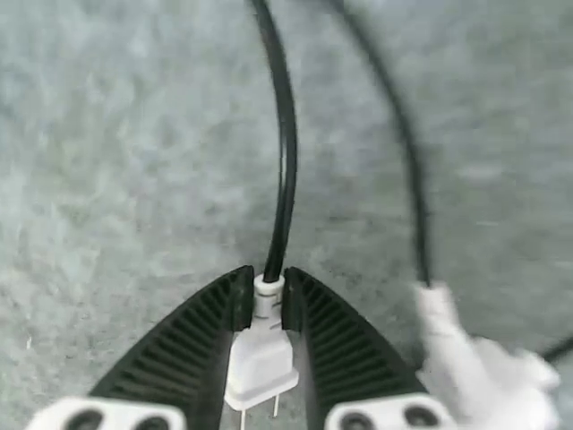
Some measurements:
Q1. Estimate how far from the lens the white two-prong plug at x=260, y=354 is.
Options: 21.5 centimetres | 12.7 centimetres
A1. 12.7 centimetres

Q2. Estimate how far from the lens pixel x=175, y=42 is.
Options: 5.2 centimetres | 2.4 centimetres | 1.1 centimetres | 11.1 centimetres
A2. 11.1 centimetres

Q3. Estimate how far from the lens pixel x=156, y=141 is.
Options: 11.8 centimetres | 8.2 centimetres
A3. 11.8 centimetres

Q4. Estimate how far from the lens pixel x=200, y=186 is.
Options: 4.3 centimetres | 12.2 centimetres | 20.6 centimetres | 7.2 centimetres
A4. 12.2 centimetres

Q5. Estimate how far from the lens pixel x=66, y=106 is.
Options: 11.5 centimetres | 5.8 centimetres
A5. 11.5 centimetres

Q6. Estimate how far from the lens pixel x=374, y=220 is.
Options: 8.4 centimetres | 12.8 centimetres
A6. 12.8 centimetres

